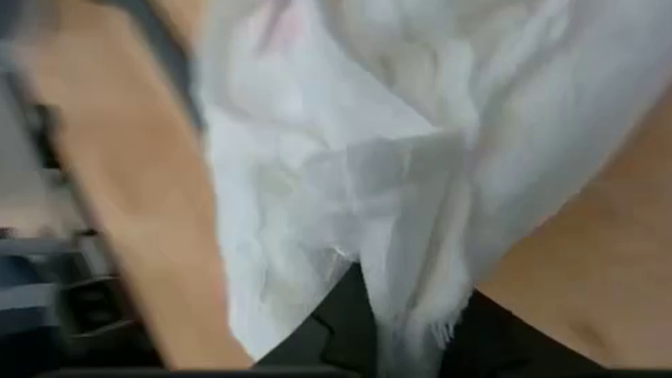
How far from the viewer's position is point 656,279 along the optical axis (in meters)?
0.157

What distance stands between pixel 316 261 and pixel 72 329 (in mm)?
295

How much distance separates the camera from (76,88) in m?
0.393

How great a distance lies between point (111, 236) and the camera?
380mm

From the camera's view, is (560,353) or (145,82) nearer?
(560,353)

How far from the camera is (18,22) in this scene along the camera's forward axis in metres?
0.417

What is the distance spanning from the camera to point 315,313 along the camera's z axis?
74 millimetres

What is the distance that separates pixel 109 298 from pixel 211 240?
0.114 meters

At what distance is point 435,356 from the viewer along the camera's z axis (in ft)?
0.260

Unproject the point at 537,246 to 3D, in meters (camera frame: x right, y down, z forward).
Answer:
(0.083, 0.024, 0.181)

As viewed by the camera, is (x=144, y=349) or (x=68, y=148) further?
(x=68, y=148)

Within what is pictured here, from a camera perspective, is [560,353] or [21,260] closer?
[560,353]

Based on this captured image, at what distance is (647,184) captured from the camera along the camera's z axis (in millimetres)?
156

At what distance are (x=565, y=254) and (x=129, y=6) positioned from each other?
329mm

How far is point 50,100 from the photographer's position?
1.395 feet

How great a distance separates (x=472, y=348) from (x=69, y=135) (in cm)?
43.8

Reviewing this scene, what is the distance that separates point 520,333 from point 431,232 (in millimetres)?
23

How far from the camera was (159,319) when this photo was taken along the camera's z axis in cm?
34.8

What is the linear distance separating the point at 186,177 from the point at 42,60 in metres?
0.242

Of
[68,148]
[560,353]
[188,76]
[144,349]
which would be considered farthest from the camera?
[68,148]

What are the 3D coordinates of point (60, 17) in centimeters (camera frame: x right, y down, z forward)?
(-24.4, -15.2, 39.9)

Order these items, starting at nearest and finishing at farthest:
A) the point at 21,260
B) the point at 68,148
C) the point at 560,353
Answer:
the point at 560,353 < the point at 68,148 < the point at 21,260

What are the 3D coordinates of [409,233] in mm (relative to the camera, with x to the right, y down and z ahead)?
(13, 8, 78)
